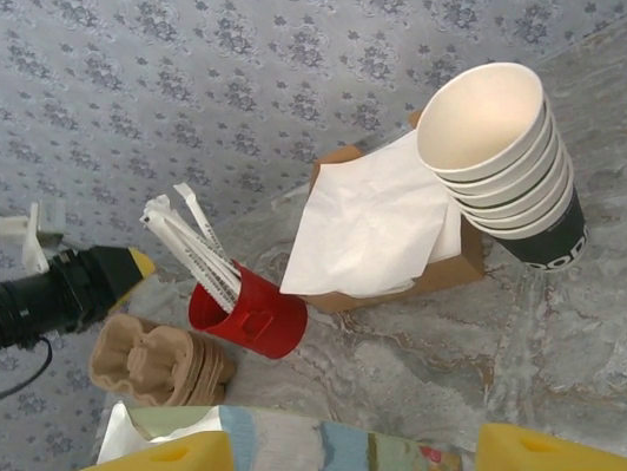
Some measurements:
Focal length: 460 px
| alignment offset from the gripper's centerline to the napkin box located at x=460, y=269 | Right 11.1 cm, then down 11.9 cm |
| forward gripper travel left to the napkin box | 34.3 cm |
